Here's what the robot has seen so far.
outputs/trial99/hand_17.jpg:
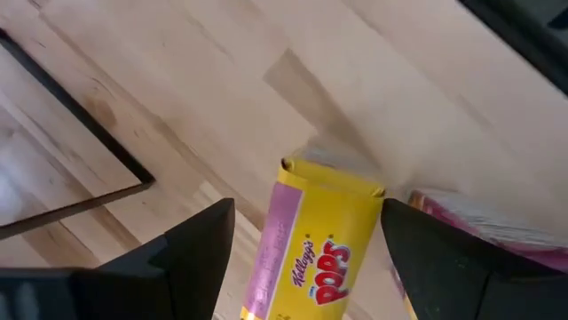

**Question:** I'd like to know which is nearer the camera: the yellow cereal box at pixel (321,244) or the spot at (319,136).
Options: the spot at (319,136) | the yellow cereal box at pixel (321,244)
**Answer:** the yellow cereal box at pixel (321,244)

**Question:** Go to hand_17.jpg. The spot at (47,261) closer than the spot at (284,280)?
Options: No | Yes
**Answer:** No

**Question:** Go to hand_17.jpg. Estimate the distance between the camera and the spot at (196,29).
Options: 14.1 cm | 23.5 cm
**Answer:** 23.5 cm

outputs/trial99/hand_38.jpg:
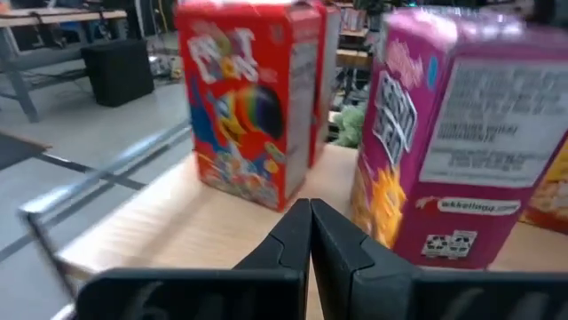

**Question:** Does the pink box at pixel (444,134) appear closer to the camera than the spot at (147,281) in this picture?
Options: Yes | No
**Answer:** No

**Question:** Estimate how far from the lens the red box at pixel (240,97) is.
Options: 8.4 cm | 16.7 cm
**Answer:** 16.7 cm

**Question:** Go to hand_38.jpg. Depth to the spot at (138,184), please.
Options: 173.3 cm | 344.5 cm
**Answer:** 173.3 cm

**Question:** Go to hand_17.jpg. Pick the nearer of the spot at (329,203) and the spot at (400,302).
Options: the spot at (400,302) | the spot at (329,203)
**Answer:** the spot at (329,203)

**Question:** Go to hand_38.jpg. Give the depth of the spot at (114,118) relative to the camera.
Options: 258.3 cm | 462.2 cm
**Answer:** 258.3 cm

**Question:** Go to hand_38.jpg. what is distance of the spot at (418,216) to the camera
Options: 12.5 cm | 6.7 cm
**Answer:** 12.5 cm

